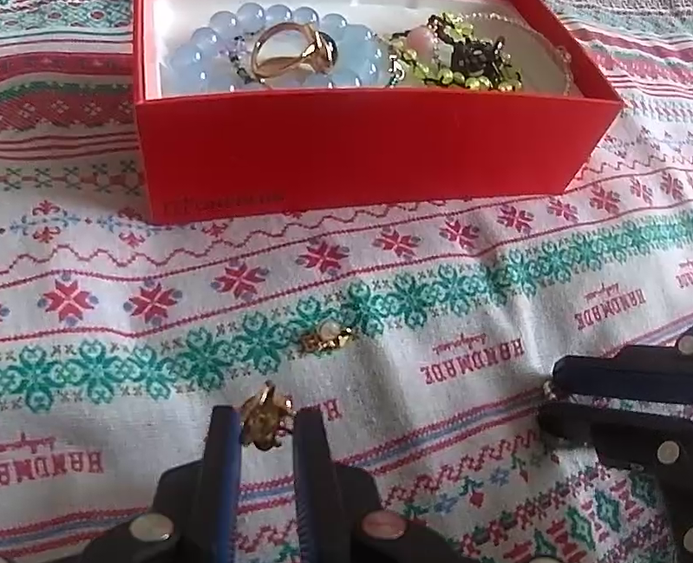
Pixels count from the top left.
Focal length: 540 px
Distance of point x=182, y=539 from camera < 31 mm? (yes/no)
No
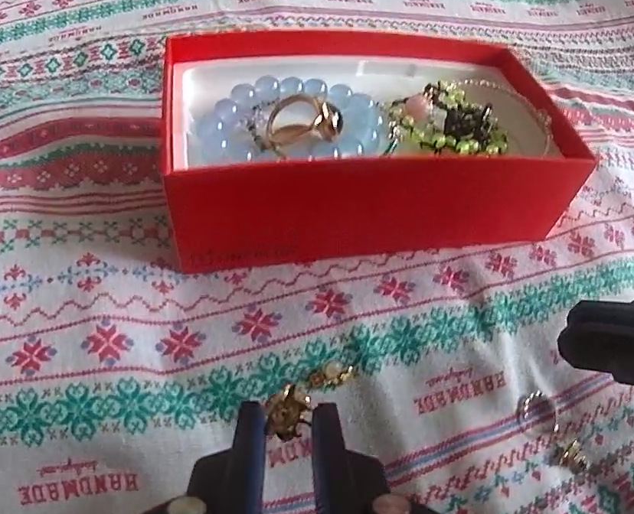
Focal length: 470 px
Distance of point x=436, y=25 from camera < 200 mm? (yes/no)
No
